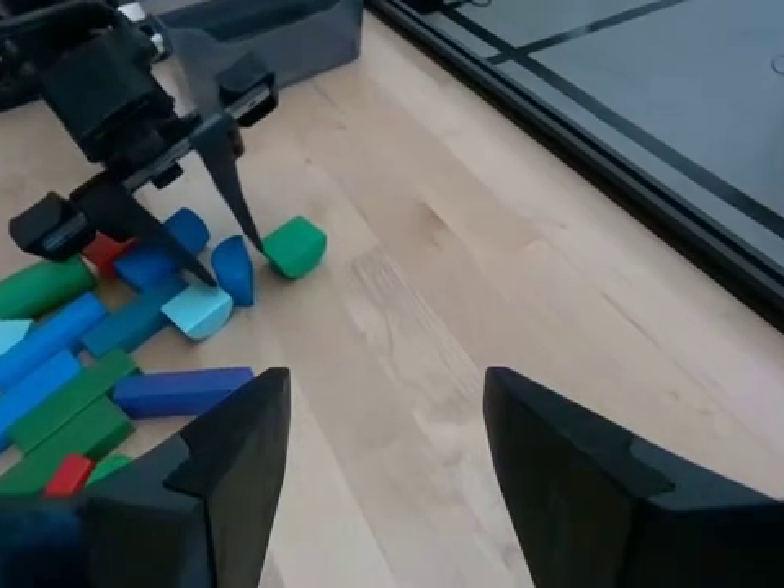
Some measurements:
Q1. Should someone behind the camera, looking the same way, grab the small blue block @ 177,392 with their left or right hand to avoid reaching across their body?
A1. left

Q2. The light blue block @ 198,309 would vanish from the frame earliest under a pan in which direction, left or right?
A2. right

